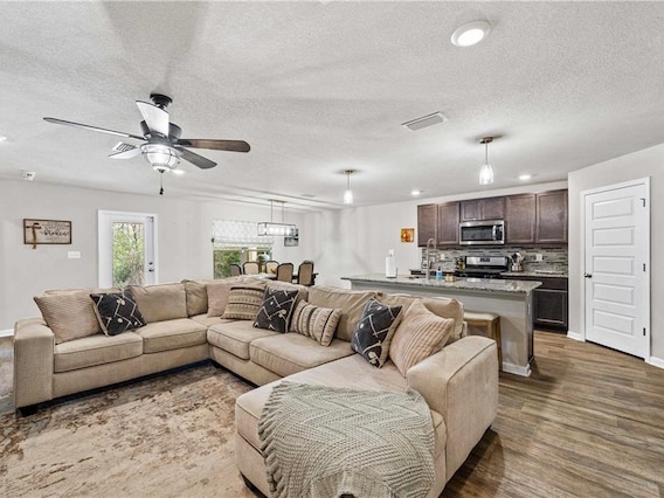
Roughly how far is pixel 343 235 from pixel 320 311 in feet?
18.2

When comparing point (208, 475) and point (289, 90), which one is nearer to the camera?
point (208, 475)

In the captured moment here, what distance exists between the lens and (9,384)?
2953mm

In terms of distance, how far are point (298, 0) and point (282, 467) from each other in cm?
202

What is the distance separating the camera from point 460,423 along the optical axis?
1676 millimetres

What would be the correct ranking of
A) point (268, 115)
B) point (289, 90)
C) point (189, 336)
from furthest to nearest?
point (189, 336) > point (268, 115) > point (289, 90)

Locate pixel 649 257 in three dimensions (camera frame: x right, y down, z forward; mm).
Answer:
(3489, 98, 3508)

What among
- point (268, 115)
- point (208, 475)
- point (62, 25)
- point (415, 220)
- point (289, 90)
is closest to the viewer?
point (62, 25)

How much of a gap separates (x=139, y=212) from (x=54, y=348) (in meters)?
3.83

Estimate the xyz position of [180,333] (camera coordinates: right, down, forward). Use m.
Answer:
(-1.56, 0.87, 3.17)

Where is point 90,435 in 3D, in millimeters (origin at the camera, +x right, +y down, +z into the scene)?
(-1688, 1303, 2132)

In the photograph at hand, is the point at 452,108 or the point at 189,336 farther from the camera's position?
the point at 189,336

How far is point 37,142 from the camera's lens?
9.84 feet

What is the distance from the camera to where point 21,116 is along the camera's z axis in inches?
96.1

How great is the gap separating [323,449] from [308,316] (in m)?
1.70

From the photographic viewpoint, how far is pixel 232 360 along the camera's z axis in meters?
3.03

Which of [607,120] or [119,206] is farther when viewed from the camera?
[119,206]

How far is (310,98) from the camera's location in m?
2.23

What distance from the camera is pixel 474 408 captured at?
1.82 m

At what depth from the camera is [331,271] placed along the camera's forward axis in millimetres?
8658

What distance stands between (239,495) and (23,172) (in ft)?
16.4

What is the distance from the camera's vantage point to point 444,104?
2.35 m

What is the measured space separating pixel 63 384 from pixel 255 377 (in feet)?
5.17
